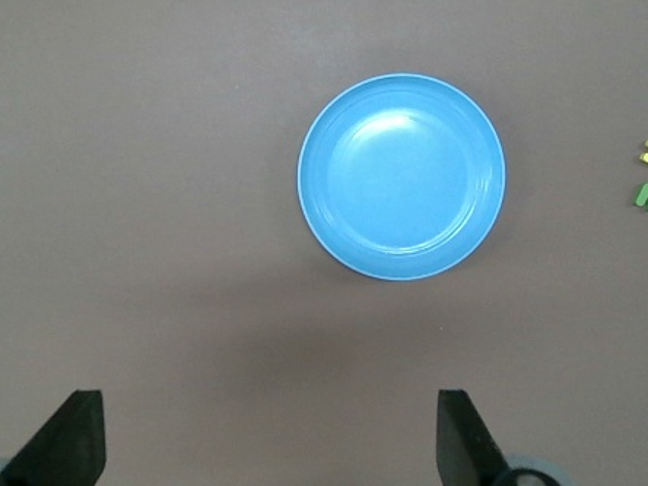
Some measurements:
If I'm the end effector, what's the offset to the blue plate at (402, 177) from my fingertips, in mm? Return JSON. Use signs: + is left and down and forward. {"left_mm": -102, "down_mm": -39, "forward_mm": 396}
